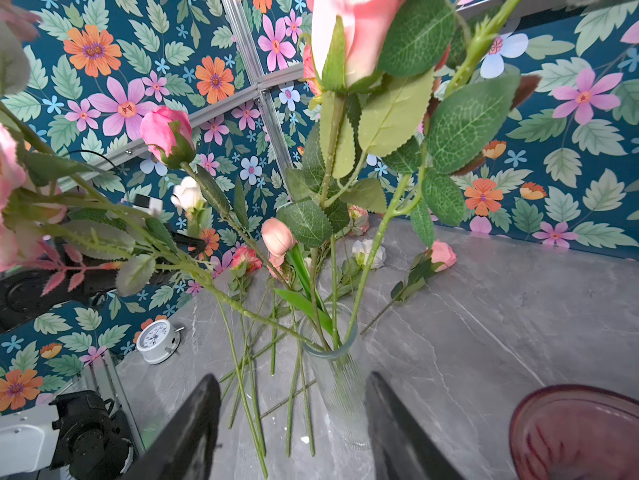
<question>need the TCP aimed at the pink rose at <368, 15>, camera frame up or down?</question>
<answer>up</answer>
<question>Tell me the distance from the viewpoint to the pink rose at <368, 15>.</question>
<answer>11.5 centimetres</answer>
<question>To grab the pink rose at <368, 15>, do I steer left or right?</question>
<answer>right</answer>
